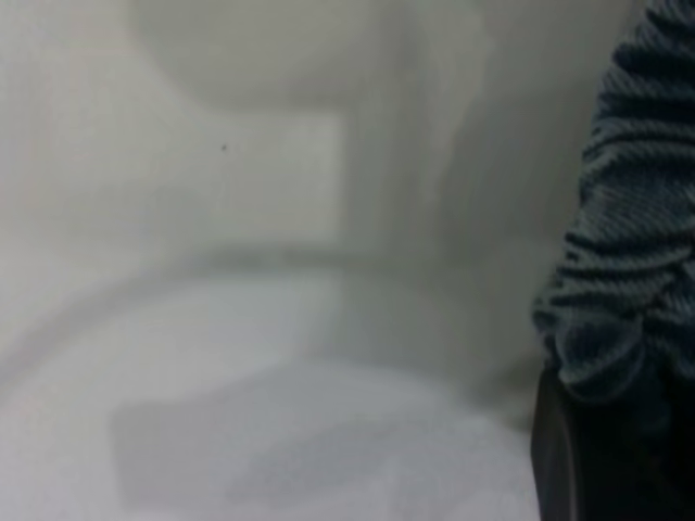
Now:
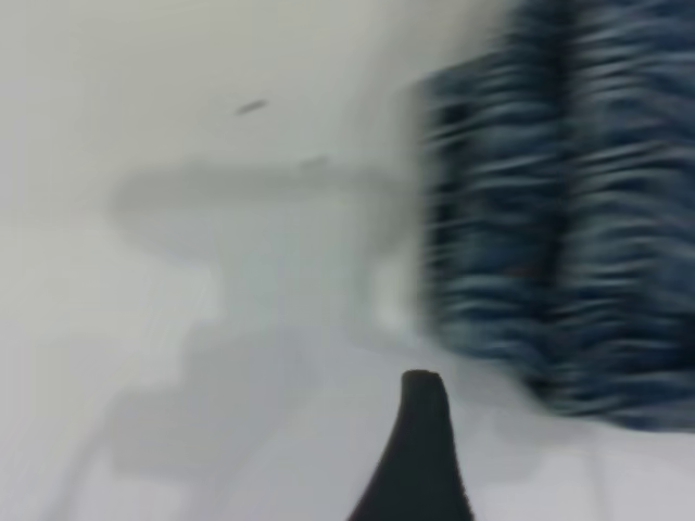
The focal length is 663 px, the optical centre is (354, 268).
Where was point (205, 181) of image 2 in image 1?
out of view
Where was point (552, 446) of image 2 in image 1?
out of view
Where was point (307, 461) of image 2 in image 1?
out of view
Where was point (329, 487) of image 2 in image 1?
out of view
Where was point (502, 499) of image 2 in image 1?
out of view
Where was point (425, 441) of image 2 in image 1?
on the gripper
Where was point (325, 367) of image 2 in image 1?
out of view
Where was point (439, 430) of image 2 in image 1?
on the gripper
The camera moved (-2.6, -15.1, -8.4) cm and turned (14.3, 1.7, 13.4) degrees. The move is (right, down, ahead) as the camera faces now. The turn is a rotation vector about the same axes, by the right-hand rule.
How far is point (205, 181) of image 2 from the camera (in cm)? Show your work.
Match in image 1: out of view, so can't triangulate
Depth ≈ 31.1 cm
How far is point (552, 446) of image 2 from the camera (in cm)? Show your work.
Match in image 1: out of view, so can't triangulate
Depth ≈ 30.8 cm
